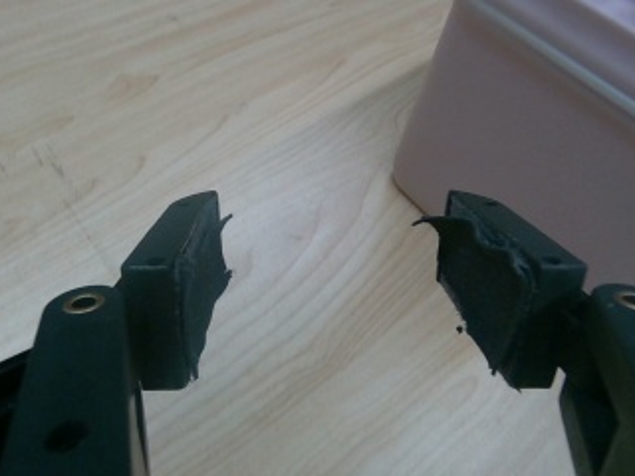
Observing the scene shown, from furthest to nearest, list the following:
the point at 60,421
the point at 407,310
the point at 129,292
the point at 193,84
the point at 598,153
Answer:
the point at 193,84, the point at 407,310, the point at 598,153, the point at 129,292, the point at 60,421

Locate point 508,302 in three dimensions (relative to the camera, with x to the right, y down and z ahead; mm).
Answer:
(37, 12, 84)

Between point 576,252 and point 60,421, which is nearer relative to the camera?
point 60,421

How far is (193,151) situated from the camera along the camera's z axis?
27.8 centimetres

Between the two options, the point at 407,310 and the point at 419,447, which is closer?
the point at 419,447

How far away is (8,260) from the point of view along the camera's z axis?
22.3cm

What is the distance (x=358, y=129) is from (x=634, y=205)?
0.587ft

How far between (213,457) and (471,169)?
188mm

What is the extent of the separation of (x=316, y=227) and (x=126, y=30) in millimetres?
228

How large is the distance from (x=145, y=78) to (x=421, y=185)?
21.1 cm

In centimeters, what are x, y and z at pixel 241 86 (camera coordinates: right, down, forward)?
(-5.7, -11.2, 31.5)

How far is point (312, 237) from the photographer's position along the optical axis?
0.258m

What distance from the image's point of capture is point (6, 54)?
0.984ft

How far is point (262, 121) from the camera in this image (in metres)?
0.300

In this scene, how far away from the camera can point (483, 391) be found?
227 mm

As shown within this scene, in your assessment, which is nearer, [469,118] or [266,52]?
[469,118]

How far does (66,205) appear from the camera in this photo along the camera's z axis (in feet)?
0.805

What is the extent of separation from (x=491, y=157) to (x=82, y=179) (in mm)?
232

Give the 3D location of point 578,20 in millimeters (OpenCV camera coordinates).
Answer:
(90, -75, 151)

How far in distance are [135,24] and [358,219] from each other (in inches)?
9.56

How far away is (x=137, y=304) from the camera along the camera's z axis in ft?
0.252

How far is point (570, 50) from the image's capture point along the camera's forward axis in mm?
156

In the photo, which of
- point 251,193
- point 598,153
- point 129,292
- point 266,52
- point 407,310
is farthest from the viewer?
point 266,52
